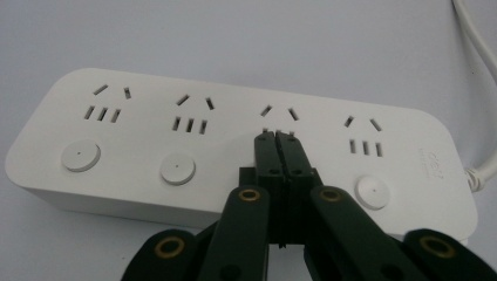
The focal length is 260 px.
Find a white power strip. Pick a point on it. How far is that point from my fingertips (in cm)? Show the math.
Where the fingertips would meet: pixel (270, 157), depth ≈ 11.4 cm
White power strip: pixel (131, 149), depth ≈ 11.2 cm
Ahead = object depth − fingertip depth = 11.2 − 11.4 = -0.2 cm
Right of the fingertips ≈ -6.1 cm
Down from the fingertips ≈ -0.4 cm
Distance = √(ahead² + right² + down²) = √((-0.2)² + (-6.1)² + (-0.4)²) = 6.1 cm
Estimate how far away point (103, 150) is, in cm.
11.1
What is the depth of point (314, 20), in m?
0.219
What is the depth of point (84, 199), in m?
0.106
